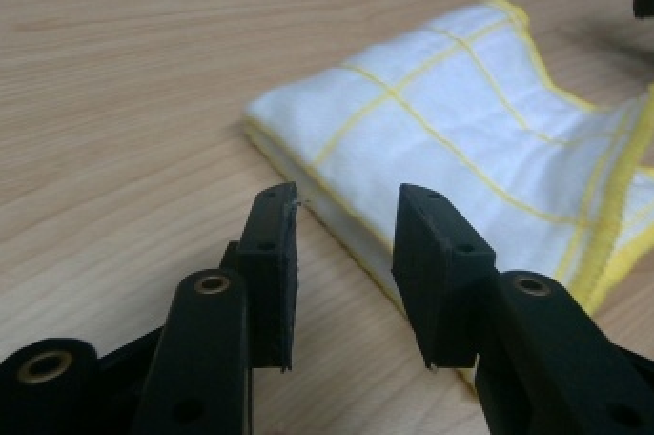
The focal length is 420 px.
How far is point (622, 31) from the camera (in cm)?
29.3
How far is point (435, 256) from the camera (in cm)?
7.8
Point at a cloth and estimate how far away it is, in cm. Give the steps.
Pixel: (439, 113)
Endpoints: (396, 39), (613, 283)
Span in the image = sqrt((613 - 396)^2 + (283 - 39)^2) = 327 px
True span: about 12.0 cm
Depth = focal length * true span / span in the image = 420 * 12.0 / 327 = 15.4 cm
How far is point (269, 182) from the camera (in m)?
0.162
